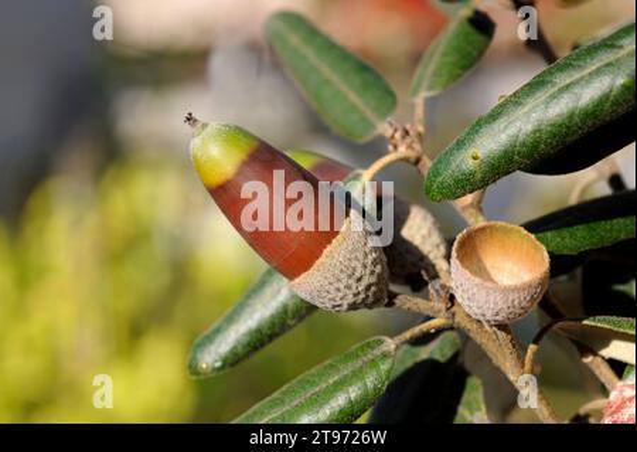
Q1. Jaw opening for the empty acorn cup seen at column 498, row 272? (in cm) Answer in a sentence.
A1. The width across the empty acorn cup seen at column 498, row 272 works out to 1.1cm.

Q2. Range to the fuzzy stem seen at column 422, row 330? (in cm) Answer in a sentence.
A2. Seen from the camera, the fuzzy stem seen at column 422, row 330 lies at a depth of 18.5cm.

